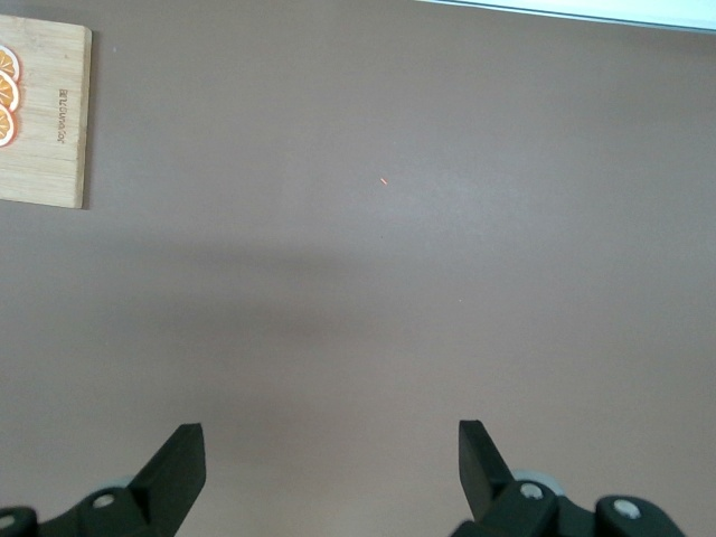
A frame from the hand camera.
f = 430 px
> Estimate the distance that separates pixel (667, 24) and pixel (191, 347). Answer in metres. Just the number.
0.764
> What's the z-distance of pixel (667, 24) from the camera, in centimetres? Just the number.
55.1
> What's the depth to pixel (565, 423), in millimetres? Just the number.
610
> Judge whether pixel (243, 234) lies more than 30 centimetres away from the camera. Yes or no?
yes
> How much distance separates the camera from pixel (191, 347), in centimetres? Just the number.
61.1
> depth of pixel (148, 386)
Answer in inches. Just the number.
24.3
